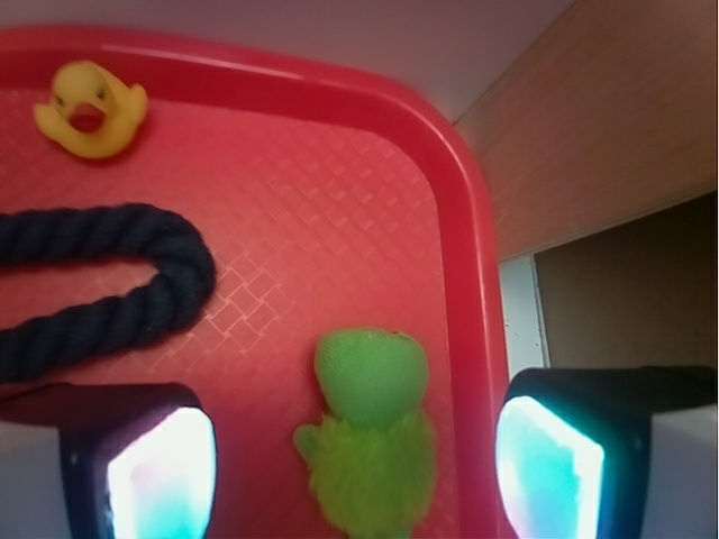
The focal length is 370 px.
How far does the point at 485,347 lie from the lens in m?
0.156

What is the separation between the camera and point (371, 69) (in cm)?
16.5

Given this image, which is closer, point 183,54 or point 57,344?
point 57,344

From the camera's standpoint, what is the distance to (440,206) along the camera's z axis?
18.3cm

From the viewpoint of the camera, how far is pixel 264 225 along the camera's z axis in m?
0.152

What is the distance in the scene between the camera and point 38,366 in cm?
10.2

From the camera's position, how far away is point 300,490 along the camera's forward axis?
0.134 m

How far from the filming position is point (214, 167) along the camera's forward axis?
0.149 m

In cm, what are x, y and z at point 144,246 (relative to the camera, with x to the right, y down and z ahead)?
(-6.7, -1.0, 12.3)

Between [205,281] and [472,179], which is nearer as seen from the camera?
[205,281]

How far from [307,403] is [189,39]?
0.150 meters

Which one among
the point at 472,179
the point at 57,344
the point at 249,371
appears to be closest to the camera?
the point at 57,344

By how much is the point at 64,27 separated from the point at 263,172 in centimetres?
9.2

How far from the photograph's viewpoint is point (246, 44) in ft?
0.479

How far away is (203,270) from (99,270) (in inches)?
1.49

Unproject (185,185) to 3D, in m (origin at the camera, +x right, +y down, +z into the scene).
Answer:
(-0.061, -0.035, 0.143)

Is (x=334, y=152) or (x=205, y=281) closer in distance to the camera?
(x=205, y=281)

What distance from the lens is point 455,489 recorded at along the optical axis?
0.155 metres

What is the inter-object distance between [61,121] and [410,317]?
15.5 centimetres

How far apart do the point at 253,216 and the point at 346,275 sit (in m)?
0.046

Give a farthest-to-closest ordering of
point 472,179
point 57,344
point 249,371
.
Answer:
point 472,179 → point 249,371 → point 57,344

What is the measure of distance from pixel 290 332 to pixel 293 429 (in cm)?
3.6

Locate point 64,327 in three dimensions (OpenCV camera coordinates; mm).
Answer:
(-83, 16, 106)
